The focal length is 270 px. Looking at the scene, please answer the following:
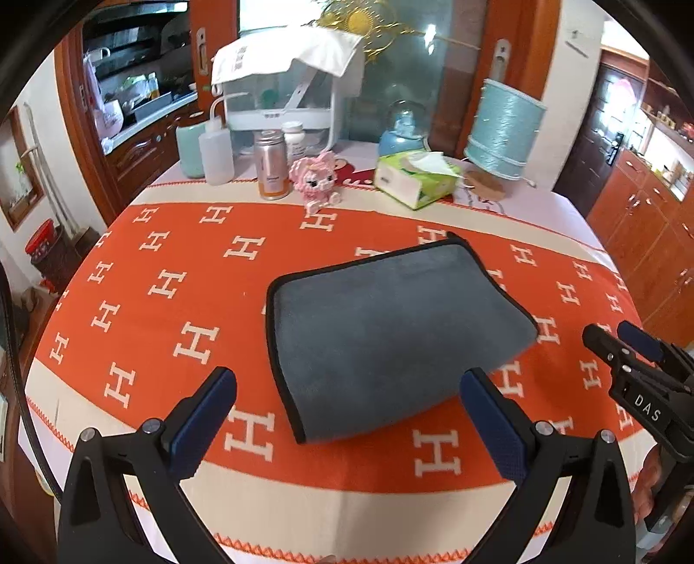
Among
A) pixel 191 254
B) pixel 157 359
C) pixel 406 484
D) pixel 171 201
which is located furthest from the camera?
pixel 171 201

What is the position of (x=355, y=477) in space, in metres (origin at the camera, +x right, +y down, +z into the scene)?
(0.009, 0.157, 0.190)

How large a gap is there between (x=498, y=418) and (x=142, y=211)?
1.970 ft

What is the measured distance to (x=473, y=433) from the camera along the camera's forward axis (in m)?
0.21

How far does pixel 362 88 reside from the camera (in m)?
0.52

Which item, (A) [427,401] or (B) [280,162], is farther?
(B) [280,162]

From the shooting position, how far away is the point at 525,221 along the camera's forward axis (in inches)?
17.72

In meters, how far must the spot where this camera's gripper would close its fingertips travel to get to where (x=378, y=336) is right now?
0.14

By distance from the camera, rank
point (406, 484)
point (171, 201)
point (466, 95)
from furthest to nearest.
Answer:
point (466, 95) → point (171, 201) → point (406, 484)

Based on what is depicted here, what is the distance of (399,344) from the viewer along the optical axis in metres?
0.26

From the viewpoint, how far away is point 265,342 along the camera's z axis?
0.865 ft

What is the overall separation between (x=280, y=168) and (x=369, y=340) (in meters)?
0.30

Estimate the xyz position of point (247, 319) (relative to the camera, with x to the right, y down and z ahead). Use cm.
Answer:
(-10.8, 2.8, 27.9)

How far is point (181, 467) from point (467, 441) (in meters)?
0.24

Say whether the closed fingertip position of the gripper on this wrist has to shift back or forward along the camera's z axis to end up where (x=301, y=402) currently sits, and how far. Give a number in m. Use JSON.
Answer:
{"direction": "forward", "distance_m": 0.082}

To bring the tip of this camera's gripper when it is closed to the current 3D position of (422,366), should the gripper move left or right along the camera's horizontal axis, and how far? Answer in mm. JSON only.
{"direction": "right", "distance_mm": 74}

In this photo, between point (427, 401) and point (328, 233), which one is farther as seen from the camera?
point (328, 233)

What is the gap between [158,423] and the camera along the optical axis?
2.53 inches

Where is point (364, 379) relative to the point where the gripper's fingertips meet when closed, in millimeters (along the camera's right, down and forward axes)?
(17, 42, 103)

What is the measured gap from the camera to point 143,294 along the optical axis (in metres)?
0.29

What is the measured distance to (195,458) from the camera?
67mm

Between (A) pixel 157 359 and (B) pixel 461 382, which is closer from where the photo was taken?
(B) pixel 461 382

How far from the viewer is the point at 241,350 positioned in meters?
0.26

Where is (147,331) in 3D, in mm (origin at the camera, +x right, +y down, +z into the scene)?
(-239, 44, 256)

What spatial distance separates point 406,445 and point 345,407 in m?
0.07

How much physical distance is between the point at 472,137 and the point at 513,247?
0.24 m

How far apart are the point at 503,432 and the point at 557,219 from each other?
66.5cm
